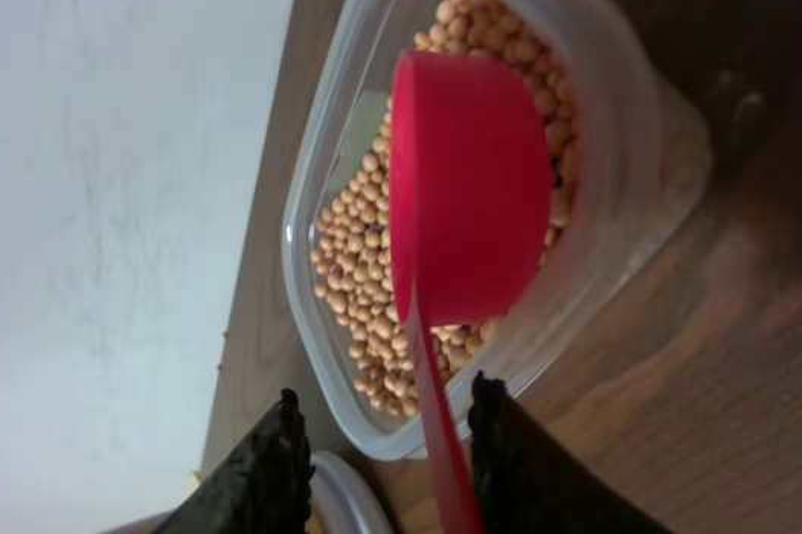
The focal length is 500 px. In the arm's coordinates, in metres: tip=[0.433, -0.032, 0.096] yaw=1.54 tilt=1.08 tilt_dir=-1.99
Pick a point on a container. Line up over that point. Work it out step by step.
Container: pixel (642, 128)
Where the gripper would land: (681, 358)
Gap right in the picture: about 0.026 m (as if seen from straight overhead; perspective puts the point's pixel left of the landing spot)
Gap up in the picture: about 0.058 m
Picture right, in the arm's axes = (cos(yaw), sin(yaw)) = (cos(1.54), sin(1.54)) = (0.031, 1.000)
Picture up, in the arm's axes = (-sin(yaw), cos(yaw)) = (-1.000, 0.031)
Move = gap right * picture right + gap up * picture up = 0.026 * (0.031, 1.000) + 0.058 * (-1.000, 0.031) = (-0.057, 0.028) m
New position = tip + move = (0.433, -0.032) + (-0.057, 0.028) = (0.376, -0.004) m
Distance to move = sqrt((-0.057)^2 + 0.028^2) = 0.064 m
Lined up before the move (within 0.02 m)? 0.064 >= 0.02, so no
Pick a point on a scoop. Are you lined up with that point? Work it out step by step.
Scoop: pixel (470, 154)
Where the gripper would land: (681, 358)
Gap right in the picture: about -0.002 m
Gap up in the picture: about 0.055 m
Picture right, in the arm's axes = (cos(yaw), sin(yaw)) = (cos(1.54), sin(1.54)) = (0.031, 1.000)
Picture up, in the arm's axes = (-sin(yaw), cos(yaw)) = (-1.000, 0.031)
Move = gap right * picture right + gap up * picture up = -0.002 * (0.031, 1.000) + 0.055 * (-1.000, 0.031) = (-0.055, 0.000) m
New position = tip + move = (0.433, -0.032) + (-0.055, 0.000) = (0.378, -0.032) m
Distance to move = sqrt((-0.055)^2 + 0.000^2) = 0.055 m
Lined up (within 0.02 m)? 0.055 >= 0.02, so no
